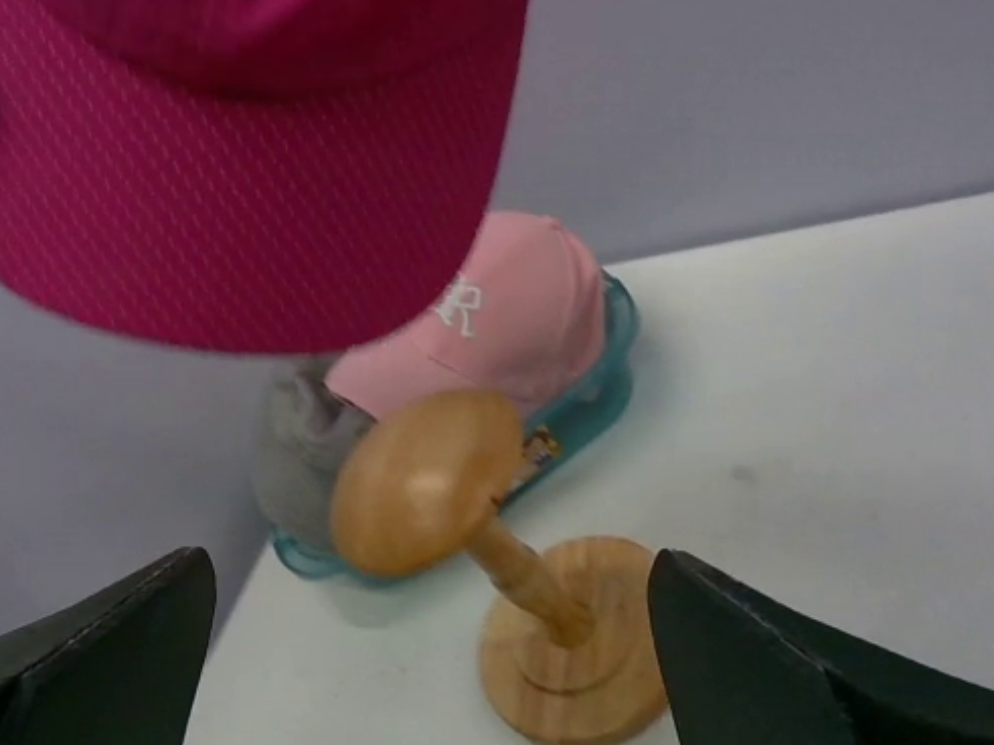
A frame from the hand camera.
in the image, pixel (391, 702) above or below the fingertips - Below.
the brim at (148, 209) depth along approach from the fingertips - 100 millimeters.
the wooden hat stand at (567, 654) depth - 535 millimeters.
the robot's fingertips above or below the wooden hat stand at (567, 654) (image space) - Above.
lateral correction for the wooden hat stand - Right.
